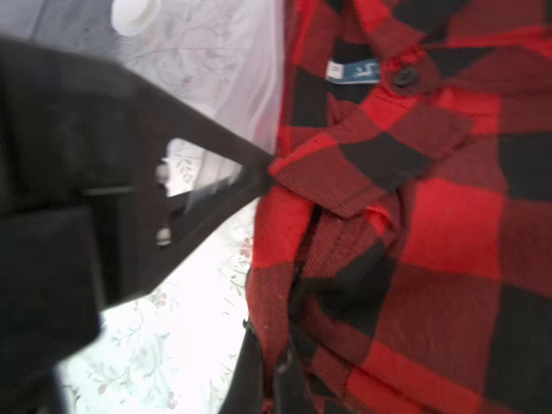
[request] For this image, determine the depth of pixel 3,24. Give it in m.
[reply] Close to 0.346 meters.
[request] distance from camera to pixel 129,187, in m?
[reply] About 0.062 meters.
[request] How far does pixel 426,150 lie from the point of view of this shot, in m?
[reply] The depth is 0.124 meters.
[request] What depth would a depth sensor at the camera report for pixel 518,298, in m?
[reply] 0.106 meters from the camera.
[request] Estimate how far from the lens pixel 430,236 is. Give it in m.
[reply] 0.120 meters or so.
